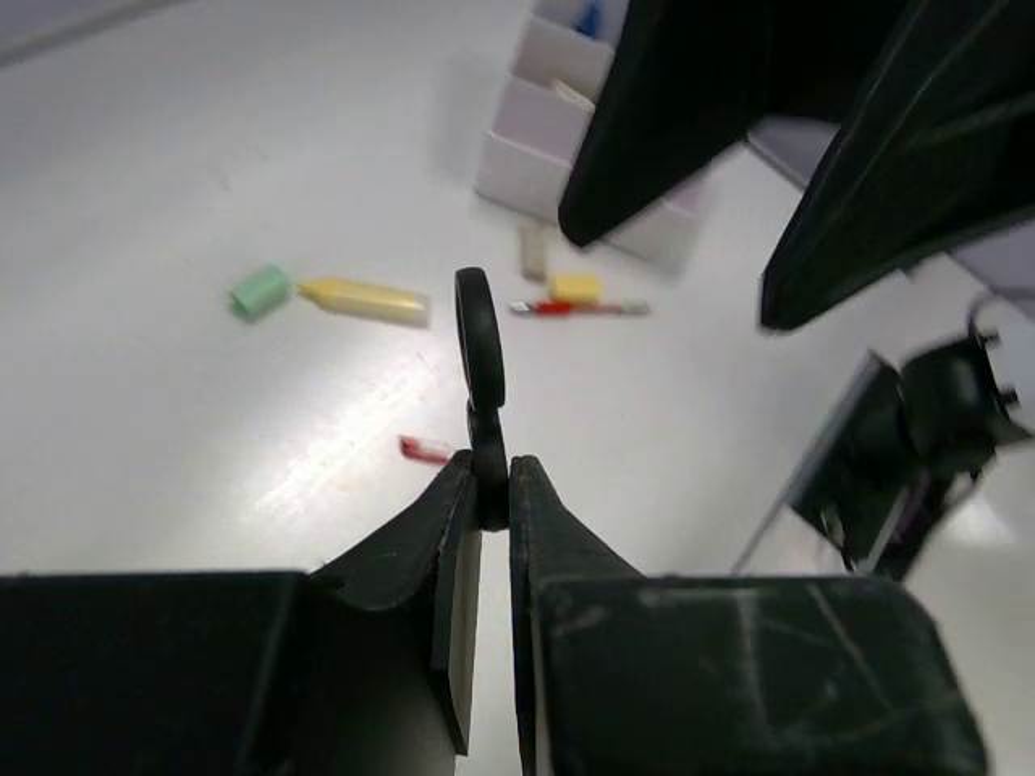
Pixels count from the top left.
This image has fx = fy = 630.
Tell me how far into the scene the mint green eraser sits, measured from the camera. 0.462 m
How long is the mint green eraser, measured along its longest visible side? 0.045 m
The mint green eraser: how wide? 0.029 m
